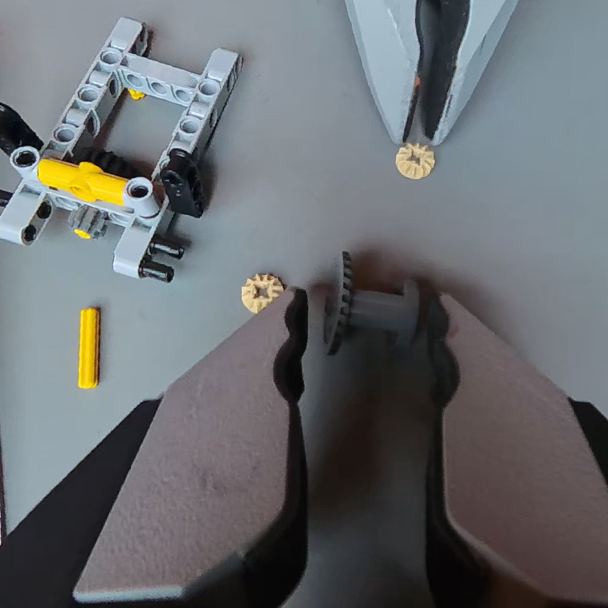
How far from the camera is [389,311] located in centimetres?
14.0

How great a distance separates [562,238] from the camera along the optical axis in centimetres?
16.0

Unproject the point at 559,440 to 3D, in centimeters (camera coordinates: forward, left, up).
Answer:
(7.8, -4.2, -2.3)

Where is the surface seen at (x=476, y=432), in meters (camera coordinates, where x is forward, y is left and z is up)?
(0.082, -0.029, -0.022)

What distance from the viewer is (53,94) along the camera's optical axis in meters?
0.194

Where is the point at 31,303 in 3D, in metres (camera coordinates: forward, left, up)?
(0.169, 0.079, -0.001)

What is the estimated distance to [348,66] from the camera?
189mm

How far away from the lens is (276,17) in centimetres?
19.9

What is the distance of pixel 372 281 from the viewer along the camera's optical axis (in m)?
0.161

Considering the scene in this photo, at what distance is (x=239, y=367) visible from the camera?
0.103 m

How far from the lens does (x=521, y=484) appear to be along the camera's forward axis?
72 mm

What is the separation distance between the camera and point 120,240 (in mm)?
157
